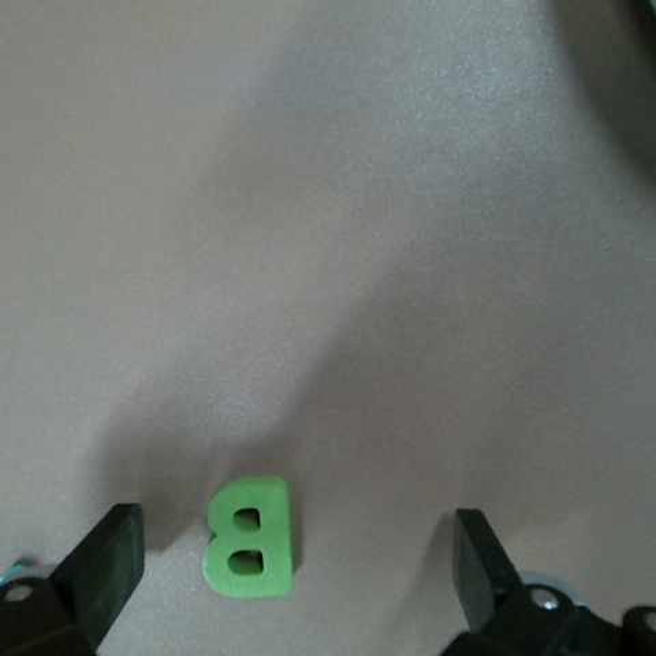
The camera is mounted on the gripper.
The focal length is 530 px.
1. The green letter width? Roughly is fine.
21 mm
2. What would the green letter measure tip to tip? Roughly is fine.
32 mm
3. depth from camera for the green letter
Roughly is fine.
150 mm
